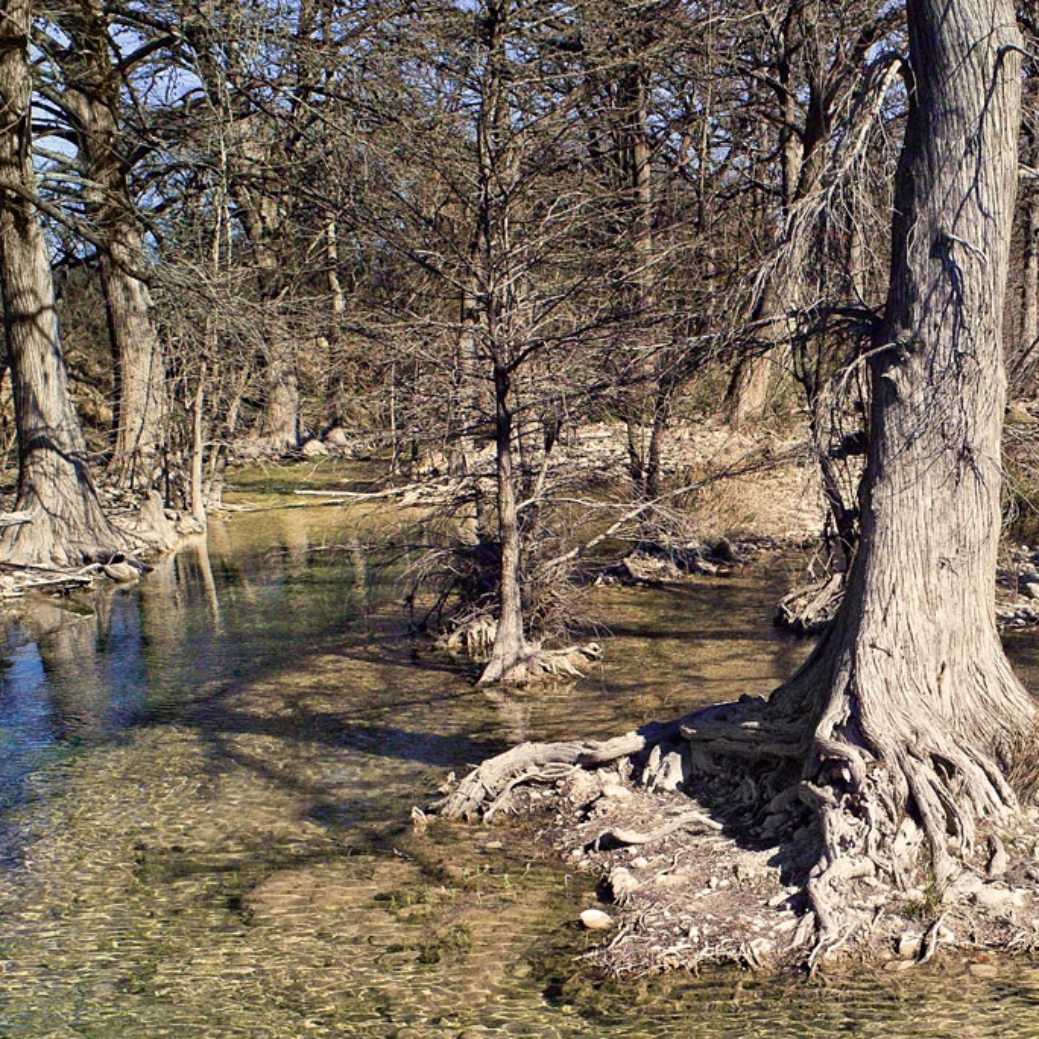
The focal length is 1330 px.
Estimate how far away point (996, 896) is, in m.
6.209
